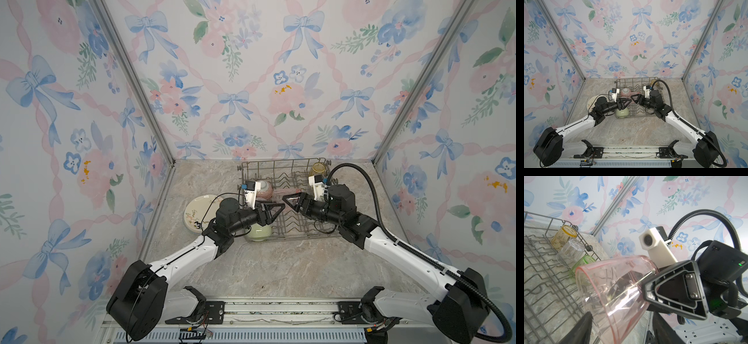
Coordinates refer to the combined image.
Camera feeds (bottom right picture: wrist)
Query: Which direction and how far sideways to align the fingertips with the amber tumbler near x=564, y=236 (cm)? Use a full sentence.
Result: The left/right displacement of the amber tumbler near x=564, y=236 relative to the tool tip is 23.3 centimetres left.
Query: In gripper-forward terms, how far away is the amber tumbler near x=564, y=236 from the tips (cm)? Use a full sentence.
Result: The forward offset of the amber tumbler near x=564, y=236 from the gripper's fingertips along the gripper's axis is 33.2 centimetres.
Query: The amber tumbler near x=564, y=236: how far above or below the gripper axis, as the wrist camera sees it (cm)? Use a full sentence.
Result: To line the gripper up with the amber tumbler near x=564, y=236 in its own frame, it must move 0.1 centimetres up.
